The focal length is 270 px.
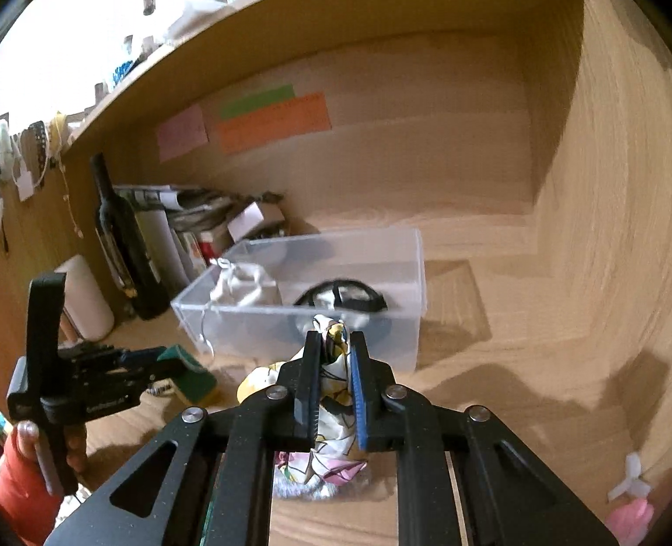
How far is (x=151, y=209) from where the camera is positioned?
0.382 metres

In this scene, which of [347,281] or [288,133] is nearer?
[347,281]

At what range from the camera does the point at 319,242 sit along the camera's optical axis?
35.2 cm

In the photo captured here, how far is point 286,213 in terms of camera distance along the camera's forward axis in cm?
46.8

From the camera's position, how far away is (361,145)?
379 millimetres

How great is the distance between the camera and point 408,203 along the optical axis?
1.335 feet

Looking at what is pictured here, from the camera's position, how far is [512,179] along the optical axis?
335 millimetres

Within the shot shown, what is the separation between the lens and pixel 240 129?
406mm

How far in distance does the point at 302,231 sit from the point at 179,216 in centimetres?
21.9

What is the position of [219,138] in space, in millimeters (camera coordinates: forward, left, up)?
(420, 213, 249)

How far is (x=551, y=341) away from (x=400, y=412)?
24.5 cm

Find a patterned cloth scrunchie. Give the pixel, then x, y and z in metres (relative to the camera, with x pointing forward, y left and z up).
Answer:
(333, 422), at (0.090, 0.001, -0.056)

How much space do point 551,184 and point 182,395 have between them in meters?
0.501

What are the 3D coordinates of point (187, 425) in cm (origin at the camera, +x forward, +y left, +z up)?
(5.5, 3.9, -4.0)

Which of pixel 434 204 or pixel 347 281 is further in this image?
pixel 434 204

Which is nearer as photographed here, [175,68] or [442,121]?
[175,68]

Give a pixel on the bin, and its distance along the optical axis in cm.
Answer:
(408,291), 33.4 cm

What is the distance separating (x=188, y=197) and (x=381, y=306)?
37.7cm

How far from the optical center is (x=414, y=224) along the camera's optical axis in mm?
421
